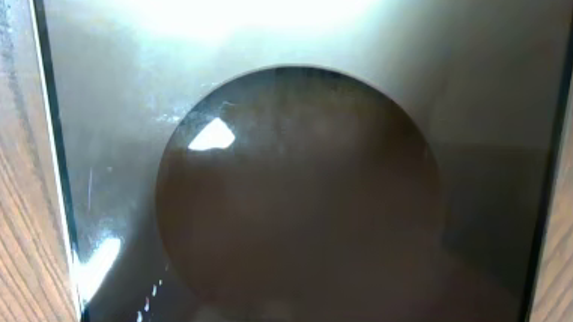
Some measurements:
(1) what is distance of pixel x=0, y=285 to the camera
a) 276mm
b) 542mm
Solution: a) 276mm
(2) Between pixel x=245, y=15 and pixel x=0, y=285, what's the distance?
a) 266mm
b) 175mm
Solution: a) 266mm
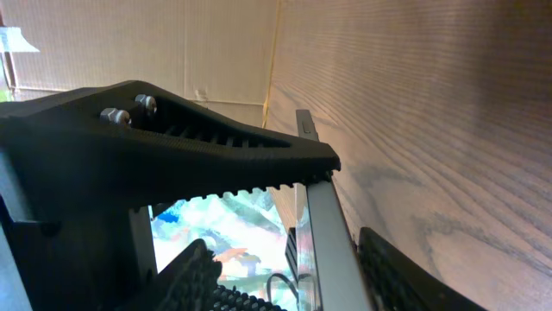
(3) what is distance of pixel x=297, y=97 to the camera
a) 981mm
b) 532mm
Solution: b) 532mm
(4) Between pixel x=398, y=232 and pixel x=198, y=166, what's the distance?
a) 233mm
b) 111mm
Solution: a) 233mm
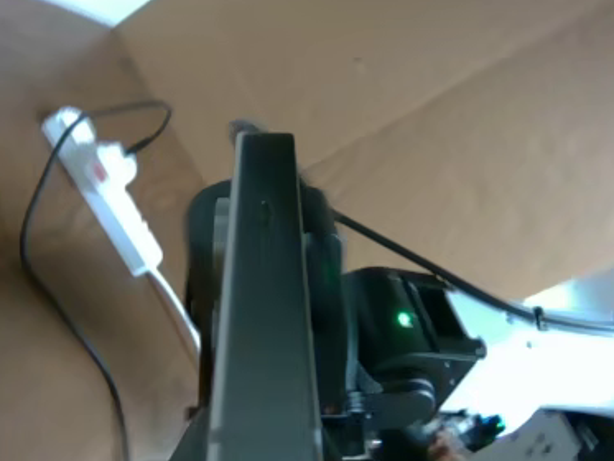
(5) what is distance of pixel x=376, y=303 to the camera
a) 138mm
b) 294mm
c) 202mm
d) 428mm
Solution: b) 294mm
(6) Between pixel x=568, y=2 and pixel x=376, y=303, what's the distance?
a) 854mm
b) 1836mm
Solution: a) 854mm
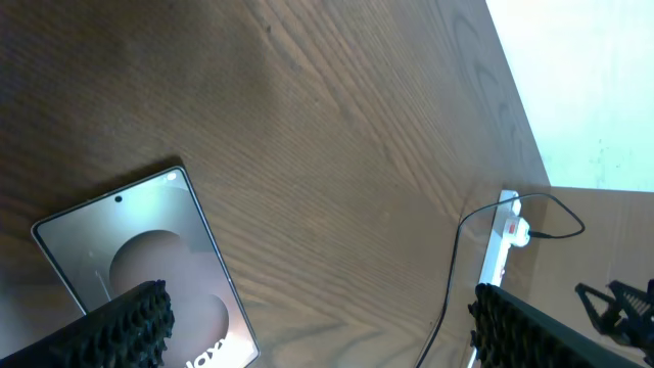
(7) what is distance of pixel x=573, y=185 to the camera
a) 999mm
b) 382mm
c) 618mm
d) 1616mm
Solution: a) 999mm
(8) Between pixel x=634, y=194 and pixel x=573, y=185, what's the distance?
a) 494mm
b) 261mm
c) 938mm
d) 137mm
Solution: d) 137mm
